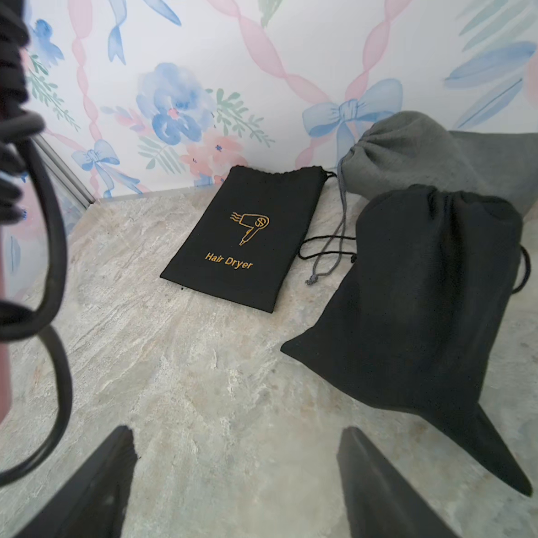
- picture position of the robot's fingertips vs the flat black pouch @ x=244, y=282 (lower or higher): lower
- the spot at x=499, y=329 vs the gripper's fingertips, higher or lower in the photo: higher
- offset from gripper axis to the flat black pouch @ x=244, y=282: 0.003 meters right / 0.142 meters down
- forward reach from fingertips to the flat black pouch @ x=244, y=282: 0.351 meters
